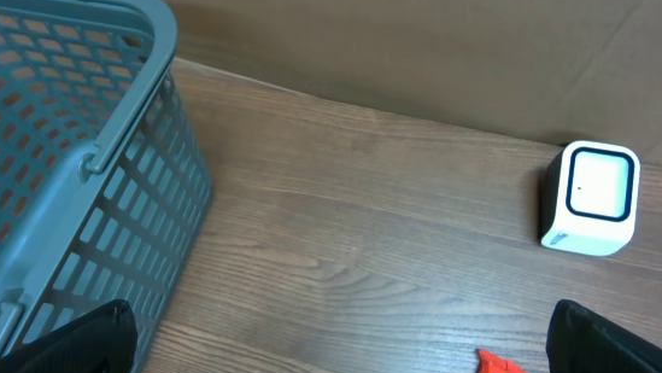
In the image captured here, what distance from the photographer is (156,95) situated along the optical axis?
0.320 meters

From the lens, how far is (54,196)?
1.854 feet

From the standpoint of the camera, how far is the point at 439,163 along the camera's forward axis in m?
0.576

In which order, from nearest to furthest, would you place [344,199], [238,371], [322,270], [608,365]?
[608,365] → [238,371] → [322,270] → [344,199]

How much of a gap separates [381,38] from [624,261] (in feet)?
1.417

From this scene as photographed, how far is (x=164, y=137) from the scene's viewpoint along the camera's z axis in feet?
1.223

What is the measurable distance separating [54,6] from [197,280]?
1.107 feet

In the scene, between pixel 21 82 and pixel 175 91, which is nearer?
pixel 175 91

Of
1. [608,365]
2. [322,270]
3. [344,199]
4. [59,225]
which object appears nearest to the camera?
[608,365]

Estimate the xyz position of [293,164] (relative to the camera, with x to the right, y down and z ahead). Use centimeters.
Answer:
(-5.5, -3.2, 58.4)

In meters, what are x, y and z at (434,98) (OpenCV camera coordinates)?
(0.156, -0.132, 0.583)

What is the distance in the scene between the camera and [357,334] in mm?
477

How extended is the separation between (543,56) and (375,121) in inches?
9.64

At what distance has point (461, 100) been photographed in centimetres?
56.8

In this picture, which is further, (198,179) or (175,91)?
(198,179)

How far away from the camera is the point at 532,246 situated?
51.6 cm

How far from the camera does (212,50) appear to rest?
651mm

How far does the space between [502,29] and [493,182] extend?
21.2 cm

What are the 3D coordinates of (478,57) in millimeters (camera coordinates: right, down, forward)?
(187, -164, 492)

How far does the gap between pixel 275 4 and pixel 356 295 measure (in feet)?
1.304

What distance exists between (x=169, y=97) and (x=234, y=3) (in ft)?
0.830

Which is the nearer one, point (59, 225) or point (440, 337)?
point (59, 225)

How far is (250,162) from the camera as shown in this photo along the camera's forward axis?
1.931 feet
